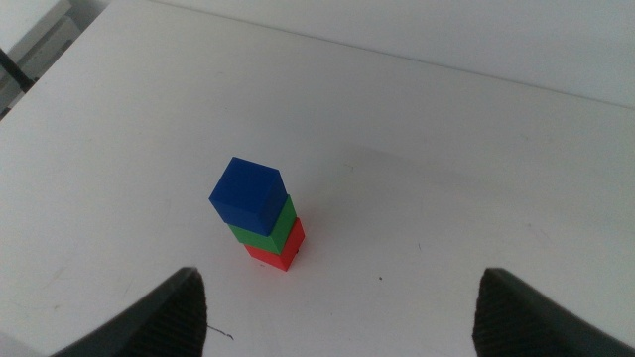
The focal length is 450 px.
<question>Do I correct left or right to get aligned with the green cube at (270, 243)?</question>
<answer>Going by the photo, left.</answer>
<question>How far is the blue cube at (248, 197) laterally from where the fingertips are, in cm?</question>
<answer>7.1 centimetres to the left, more or less.</answer>
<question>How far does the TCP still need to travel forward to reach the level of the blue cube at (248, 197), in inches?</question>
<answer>Close to 10.9 inches.</answer>
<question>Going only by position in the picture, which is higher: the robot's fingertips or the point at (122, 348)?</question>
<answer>The robot's fingertips are higher in the picture.</answer>
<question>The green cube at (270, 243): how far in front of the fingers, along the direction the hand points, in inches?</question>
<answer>It's 12.0 inches.</answer>
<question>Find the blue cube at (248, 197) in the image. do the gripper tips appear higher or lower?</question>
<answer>In the image, the gripper tips appear lower than the blue cube at (248, 197).</answer>
